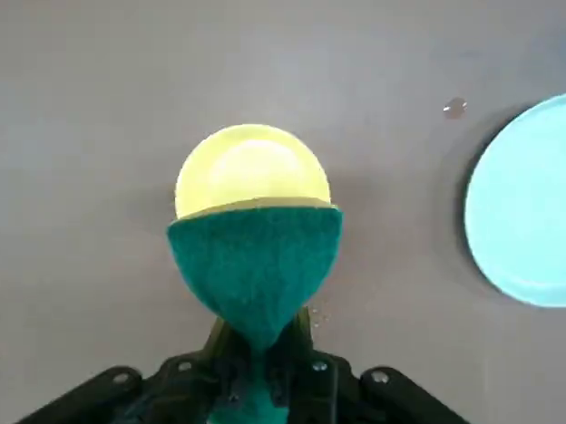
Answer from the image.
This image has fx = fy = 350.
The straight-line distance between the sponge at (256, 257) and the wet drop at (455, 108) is 255mm.
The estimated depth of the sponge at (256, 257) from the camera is 121mm.
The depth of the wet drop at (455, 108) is 295mm.
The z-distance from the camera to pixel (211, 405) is 102mm.
